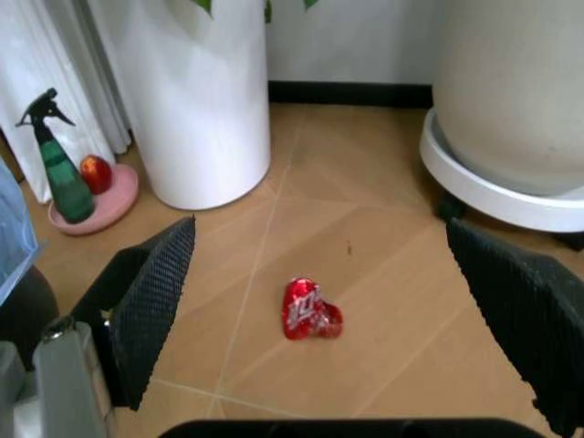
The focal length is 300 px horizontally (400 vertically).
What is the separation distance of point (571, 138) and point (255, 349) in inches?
22.69

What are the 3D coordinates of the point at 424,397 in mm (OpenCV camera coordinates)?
(208, 202, 442)

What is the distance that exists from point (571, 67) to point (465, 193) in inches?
8.61

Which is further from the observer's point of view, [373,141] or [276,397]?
[373,141]

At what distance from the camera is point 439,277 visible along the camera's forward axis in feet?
1.876

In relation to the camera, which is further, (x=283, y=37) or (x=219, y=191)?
(x=283, y=37)

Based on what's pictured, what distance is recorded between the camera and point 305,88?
1.053 m

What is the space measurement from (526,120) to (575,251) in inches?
10.93

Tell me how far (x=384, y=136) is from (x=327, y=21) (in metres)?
0.341

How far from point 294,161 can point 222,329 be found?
44.6 cm

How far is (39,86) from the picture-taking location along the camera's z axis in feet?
2.276

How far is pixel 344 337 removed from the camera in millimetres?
511

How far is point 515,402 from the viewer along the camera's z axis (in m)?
0.428

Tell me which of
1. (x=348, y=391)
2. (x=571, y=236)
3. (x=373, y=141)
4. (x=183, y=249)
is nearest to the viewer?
(x=183, y=249)

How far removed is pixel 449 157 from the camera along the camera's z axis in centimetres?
62.5

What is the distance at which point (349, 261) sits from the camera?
0.612 meters

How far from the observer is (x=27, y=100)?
2.292 ft

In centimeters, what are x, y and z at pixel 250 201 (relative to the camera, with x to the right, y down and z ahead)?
(-9.7, -3.8, 75.3)

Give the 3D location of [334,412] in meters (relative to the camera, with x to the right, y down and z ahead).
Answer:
(0.069, 0.217, 0.437)

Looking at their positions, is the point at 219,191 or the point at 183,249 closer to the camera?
the point at 183,249

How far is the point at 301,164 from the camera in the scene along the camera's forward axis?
0.837 m

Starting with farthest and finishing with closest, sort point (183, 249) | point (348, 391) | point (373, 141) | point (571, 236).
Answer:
1. point (373, 141)
2. point (571, 236)
3. point (348, 391)
4. point (183, 249)

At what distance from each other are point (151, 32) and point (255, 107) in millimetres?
245
